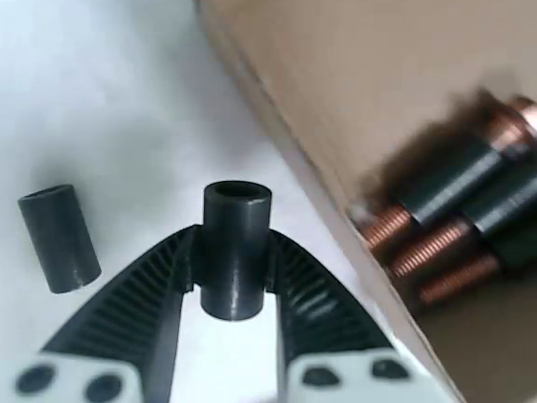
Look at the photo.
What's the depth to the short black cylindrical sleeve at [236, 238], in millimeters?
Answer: 118 millimeters
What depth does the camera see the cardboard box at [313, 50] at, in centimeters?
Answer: 14.4 centimeters
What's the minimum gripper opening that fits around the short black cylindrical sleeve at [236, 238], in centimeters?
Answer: 2.0 centimeters
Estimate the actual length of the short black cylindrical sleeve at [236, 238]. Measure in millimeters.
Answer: 42 millimeters
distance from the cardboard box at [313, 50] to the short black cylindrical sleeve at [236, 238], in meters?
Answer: 0.071 meters
